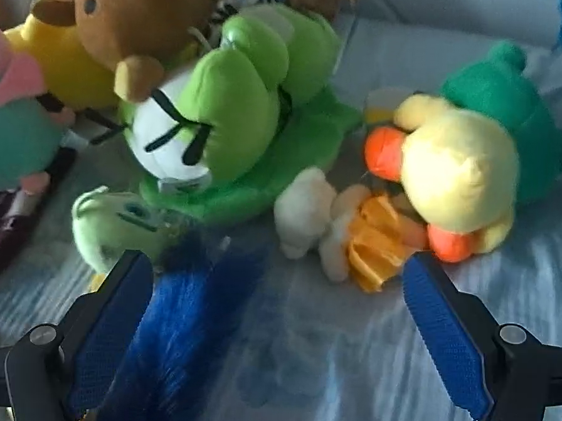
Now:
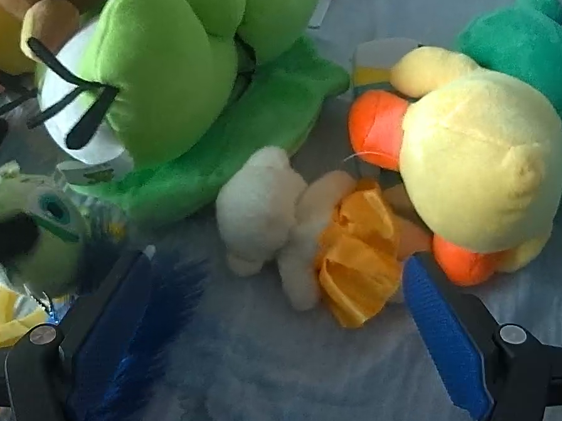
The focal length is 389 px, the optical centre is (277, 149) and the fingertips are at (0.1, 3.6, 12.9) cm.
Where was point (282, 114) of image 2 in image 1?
[315, 145]
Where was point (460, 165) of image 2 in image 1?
[439, 174]
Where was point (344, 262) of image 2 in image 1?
[365, 244]
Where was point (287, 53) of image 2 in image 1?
[314, 98]
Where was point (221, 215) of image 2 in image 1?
[277, 216]
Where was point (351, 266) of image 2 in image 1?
[371, 246]
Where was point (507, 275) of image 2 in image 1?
[483, 256]
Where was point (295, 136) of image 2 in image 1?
[327, 160]
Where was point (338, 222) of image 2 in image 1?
[360, 217]
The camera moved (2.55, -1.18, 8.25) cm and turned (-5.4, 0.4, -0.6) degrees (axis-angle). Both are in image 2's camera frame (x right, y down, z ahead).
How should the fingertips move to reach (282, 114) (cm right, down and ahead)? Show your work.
Match in image 1: (315, 145)
Lens distortion: small
Without the rotation = (315, 145) rotated by (5.4, -0.4, 0.6) degrees = (313, 109)
Parallax in x = 313 - 282 = 31 px
Pixels from centre = 313 - 277 = 36 px
Depth = (focal length · move right - pixels from centre · move ahead) / parallax = (389 · 2.55 - 36 · 8.25) / 31 = (991.95 - 297) / 31 = 694.95 / 31 = 22.4 cm
Right of the camera = (x - centre x) · depth / focal length = (282 - 277) · 22.4 / 389 = 0.3 cm
Down from the camera = (y - centre y) · depth / focal length = (114 - 149) · 22.4 / 389 = -2.0 cm
From the fingertips = (right, down, depth) - fingertips = (0.3, -2.0, 22.4) - (0.1, 3.6, 12.9) = (0.2, -5.6, 9.5) cm
Between the fingers? no
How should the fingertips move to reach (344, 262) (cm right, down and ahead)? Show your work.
Match in image 1: (365, 244)
Lens distortion: small
Without the rotation = (365, 244) rotated by (5.4, -0.4, 0.6) degrees = (360, 207)
Parallax in y = 207 - 262 = -55 px
Pixels from centre = 207 - 149 = 58 px
Depth = (focal length · move down - pixels from centre · move ahead) / parallax = (389 · (-1.18) - 58 · 8.25) / (-55) = (-459.02 - 478.5) / (-55) = -937.52 / (-55) = 17.0 cm
Right of the camera ≈ 3.0 cm
Down from the camera ≈ 5.2 cm
From the fingertips = (right, down, depth) - fingertips = (3.0, 5.2, 17.0) - (0.1, 3.6, 12.9) = (2.9, 1.6, 4.1) cm
Between the fingers? no
